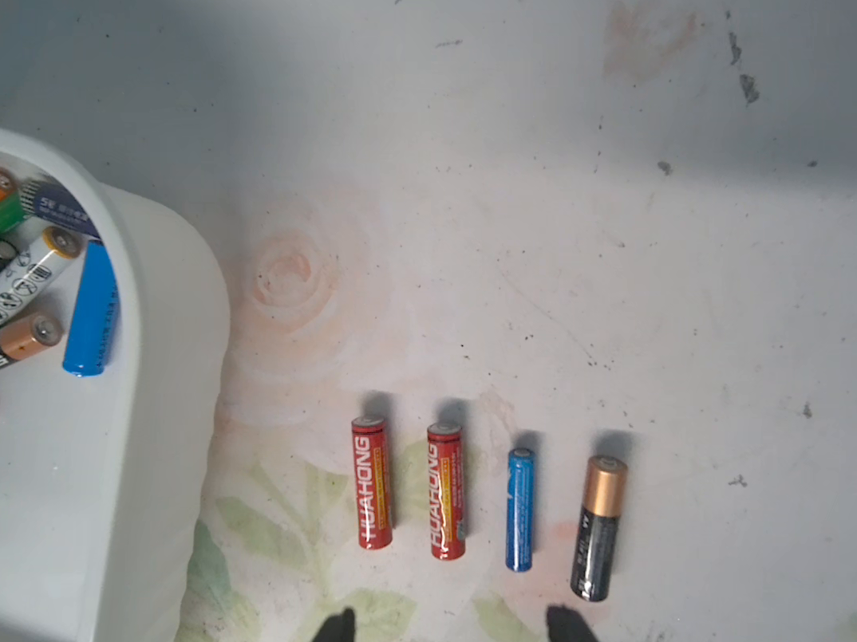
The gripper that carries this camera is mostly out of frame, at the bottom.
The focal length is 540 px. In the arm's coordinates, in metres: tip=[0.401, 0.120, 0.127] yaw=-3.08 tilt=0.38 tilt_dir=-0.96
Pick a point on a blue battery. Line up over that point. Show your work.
Blue battery: at (519, 498)
Spot straight below the gripper: (496, 418)
Offset right in the image ≈ 0.009 m
Offset up in the image ≈ -0.026 m
Image right, in the arm's axes = (cos(yaw), sin(yaw)) = (cos(-3.08), sin(-3.08)) = (-0.998, -0.062)
Image up, in the arm's axes = (-sin(yaw), cos(yaw)) = (0.062, -0.998)
Move = offset right × image right + offset up × image up = 0.009 × (-0.998, -0.062) + (-0.026) × (0.062, -0.998) = (-0.011, 0.025) m
Target = tip + move = (0.401, 0.120) + (-0.011, 0.025) = (0.390, 0.145) m
Length of the move = √((-0.011)² + 0.025²) = 0.027 m
Lined up to begin with (within 0.02 m)? 0.027 ≥ 0.02, so no
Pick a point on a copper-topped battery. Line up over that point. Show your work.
Copper-topped battery: at (603, 471)
Spot straight below the gripper: (496, 418)
Offset right in the image ≈ 0.039 m
Offset up in the image ≈ -0.012 m
Image right, in the arm's axes = (cos(yaw), sin(yaw)) = (cos(-3.08), sin(-3.08)) = (-0.998, -0.062)
Image up, in the arm's axes = (-sin(yaw), cos(yaw)) = (0.062, -0.998)
Move = offset right × image right + offset up × image up = 0.039 × (-0.998, -0.062) + (-0.012) × (0.062, -0.998) = (-0.040, 0.010) m
Target = tip + move = (0.401, 0.120) + (-0.040, 0.010) = (0.361, 0.130) m
Length of the move = √((-0.040)² + 0.010²) = 0.041 m
Lined up to begin with (within 0.02 m)? 0.041 ≥ 0.02, so no
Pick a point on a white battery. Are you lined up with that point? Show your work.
White battery: at (40, 265)
Spot straight below the gripper: (496, 418)
Offset right in the image ≈ -0.179 m
Offset up in the image ≈ 0.054 m
Image right, in the arm's axes = (cos(yaw), sin(yaw)) = (cos(-3.08), sin(-3.08)) = (-0.998, -0.062)
Image up, in the arm's axes = (-sin(yaw), cos(yaw)) = (0.062, -0.998)
Move = offset right × image right + offset up × image up = -0.179 × (-0.998, -0.062) + 0.054 × (0.062, -0.998) = (0.182, -0.043) m
Target = tip + move = (0.401, 0.120) + (0.182, -0.043) = (0.583, 0.077) m
Length of the move = √(0.182² + (-0.043)²) = 0.187 m
Lined up (within 0.02 m)? 0.187 ≥ 0.02, so no
